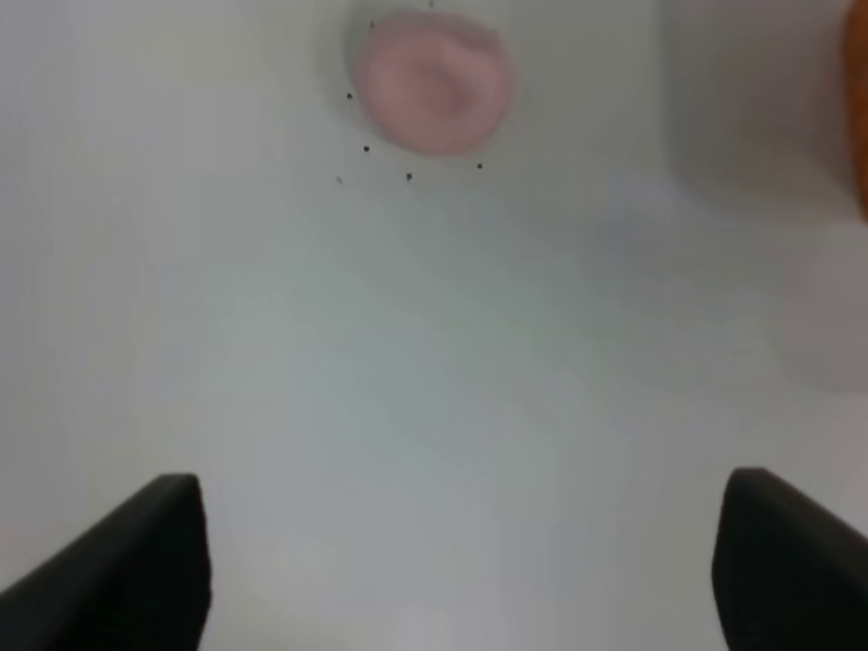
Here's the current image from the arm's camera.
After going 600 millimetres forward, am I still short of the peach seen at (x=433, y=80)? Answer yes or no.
No

